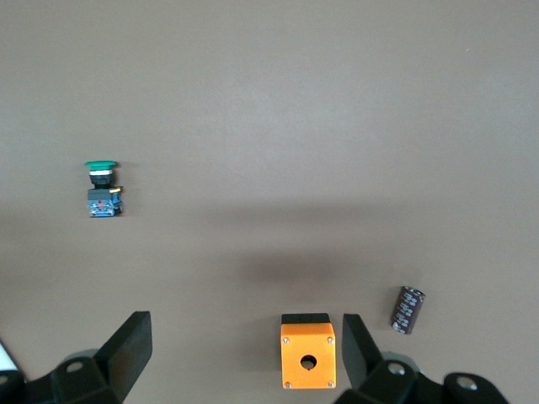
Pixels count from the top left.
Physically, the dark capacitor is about 6.8 cm in length.
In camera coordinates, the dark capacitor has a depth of 46.3 cm.
